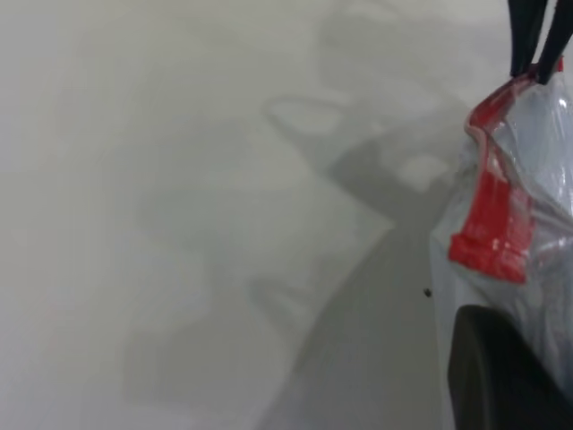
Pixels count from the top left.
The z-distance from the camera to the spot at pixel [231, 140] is 34.2 cm.
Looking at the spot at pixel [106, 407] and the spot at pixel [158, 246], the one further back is the spot at pixel [158, 246].
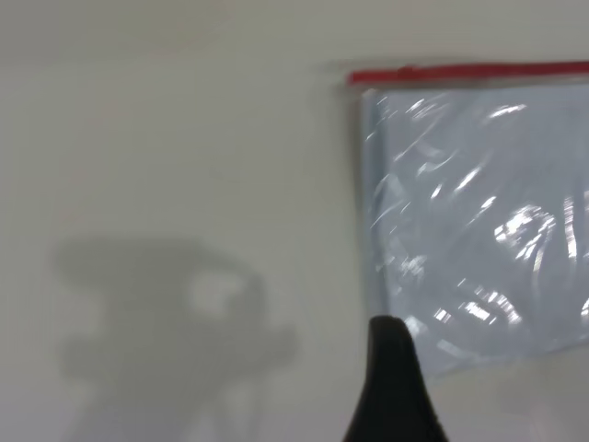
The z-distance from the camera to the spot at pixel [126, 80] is 42.1 cm.
